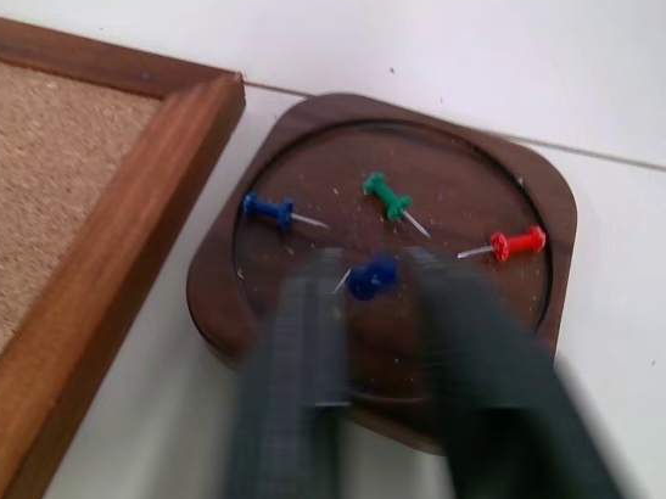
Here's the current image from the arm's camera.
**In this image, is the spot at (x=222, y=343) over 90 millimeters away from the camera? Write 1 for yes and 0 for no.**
1

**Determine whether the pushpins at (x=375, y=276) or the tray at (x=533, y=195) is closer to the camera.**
pushpins

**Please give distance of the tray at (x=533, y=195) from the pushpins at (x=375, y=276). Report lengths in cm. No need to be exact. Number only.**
7

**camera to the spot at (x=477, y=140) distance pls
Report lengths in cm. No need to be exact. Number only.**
16

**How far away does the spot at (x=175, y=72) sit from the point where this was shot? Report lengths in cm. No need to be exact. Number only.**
16

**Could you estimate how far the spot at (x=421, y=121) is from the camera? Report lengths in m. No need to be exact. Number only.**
0.16

